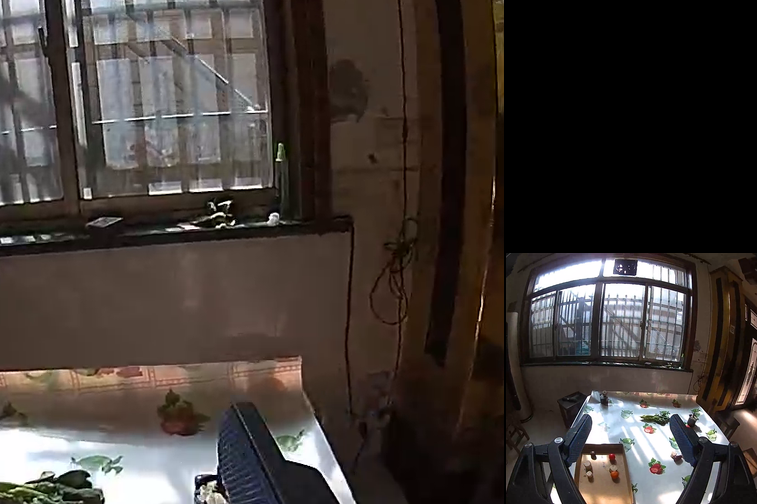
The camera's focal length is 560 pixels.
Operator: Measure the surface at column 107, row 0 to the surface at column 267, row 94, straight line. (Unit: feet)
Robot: 1.7 ft
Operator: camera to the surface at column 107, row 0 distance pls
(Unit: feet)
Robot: 4.5 ft
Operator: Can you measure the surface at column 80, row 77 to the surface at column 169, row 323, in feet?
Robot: 2.3 ft
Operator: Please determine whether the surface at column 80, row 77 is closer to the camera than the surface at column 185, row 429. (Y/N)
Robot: N
